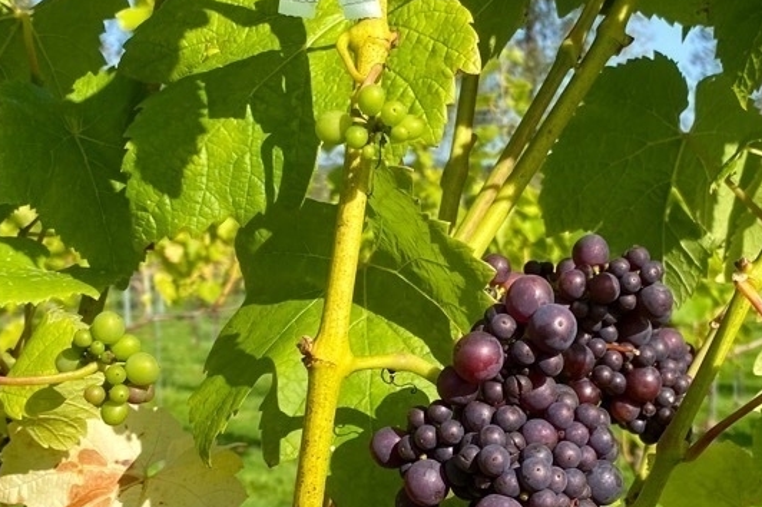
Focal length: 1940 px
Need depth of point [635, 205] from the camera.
~926mm
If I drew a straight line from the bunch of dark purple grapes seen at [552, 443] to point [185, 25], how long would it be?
~208mm
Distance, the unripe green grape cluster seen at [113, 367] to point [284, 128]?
~112mm
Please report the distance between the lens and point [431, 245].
~698mm
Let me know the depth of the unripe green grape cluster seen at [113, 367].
~682mm
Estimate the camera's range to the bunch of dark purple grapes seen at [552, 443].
~671mm
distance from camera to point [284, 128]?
~718mm
